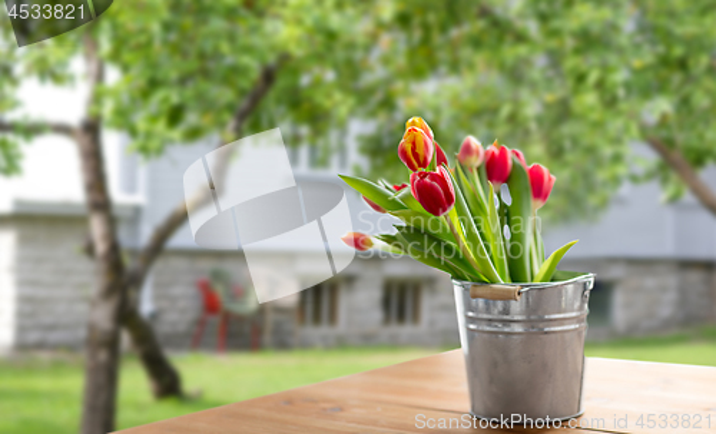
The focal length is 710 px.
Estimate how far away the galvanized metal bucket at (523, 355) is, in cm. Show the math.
Edges: (530, 283), (530, 419)
Real span ≈ 15.1 cm
Span in pixels = 419 - 283 = 136 px
Distance from the camera = focal length × real span / span in pixels = 710 × 15.1 / 136 = 78.8 cm
